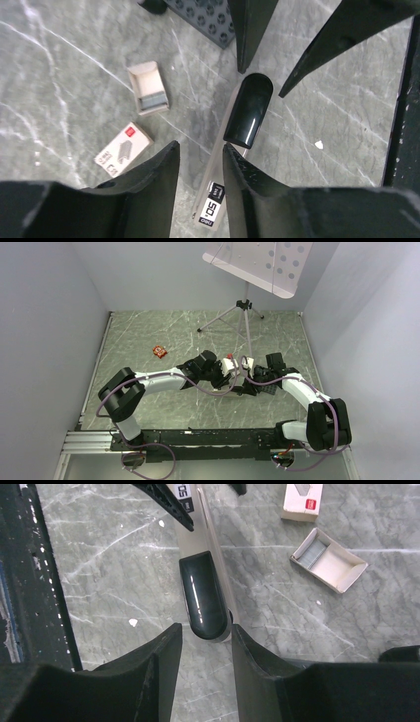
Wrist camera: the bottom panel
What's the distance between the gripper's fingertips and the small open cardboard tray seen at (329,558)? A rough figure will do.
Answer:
Around 13 centimetres
